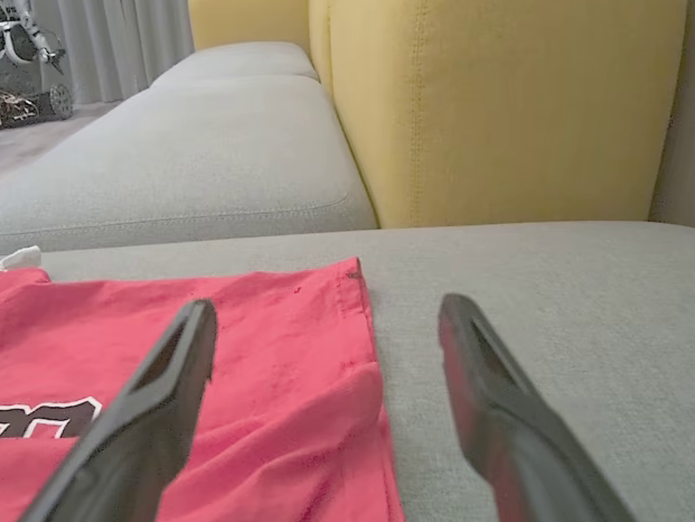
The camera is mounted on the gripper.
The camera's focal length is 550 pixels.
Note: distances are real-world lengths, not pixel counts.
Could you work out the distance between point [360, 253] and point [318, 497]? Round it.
10 in
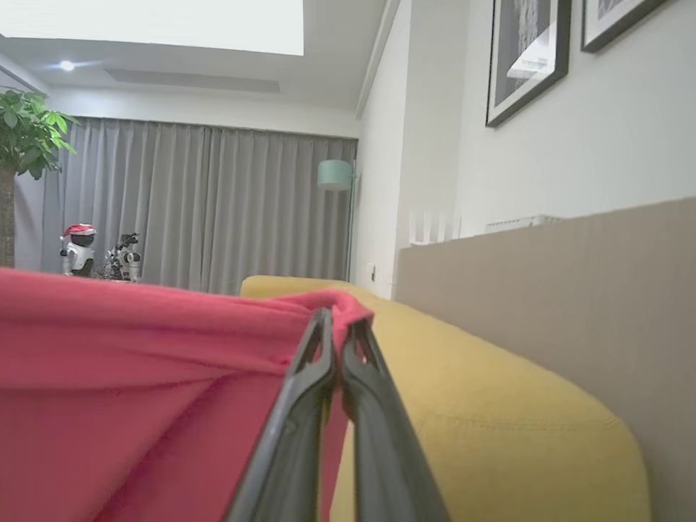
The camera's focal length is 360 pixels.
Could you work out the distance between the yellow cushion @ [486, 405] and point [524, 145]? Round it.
42 in
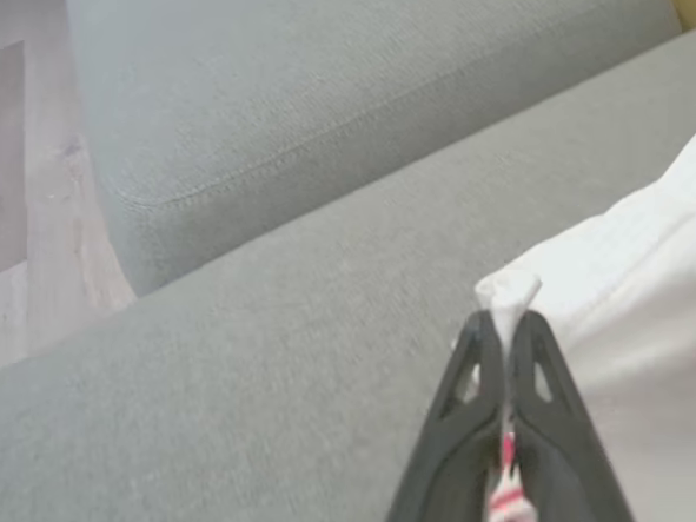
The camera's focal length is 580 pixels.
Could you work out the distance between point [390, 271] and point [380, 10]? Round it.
13 in
